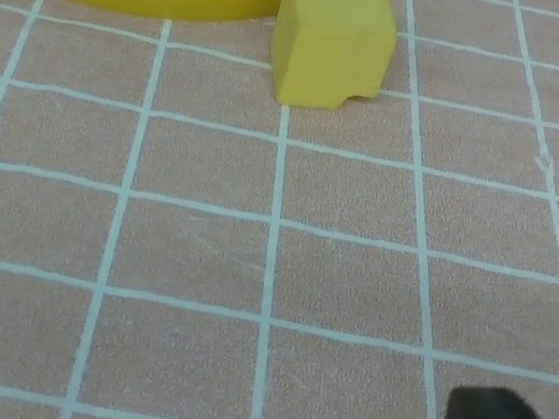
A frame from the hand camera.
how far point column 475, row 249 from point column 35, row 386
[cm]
14.9 centimetres
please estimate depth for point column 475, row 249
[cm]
31.8 centimetres
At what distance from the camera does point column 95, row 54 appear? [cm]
34.1 centimetres
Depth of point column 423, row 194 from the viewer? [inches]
13.0 inches
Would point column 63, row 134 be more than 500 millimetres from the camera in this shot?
No
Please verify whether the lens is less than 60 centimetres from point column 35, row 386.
Yes
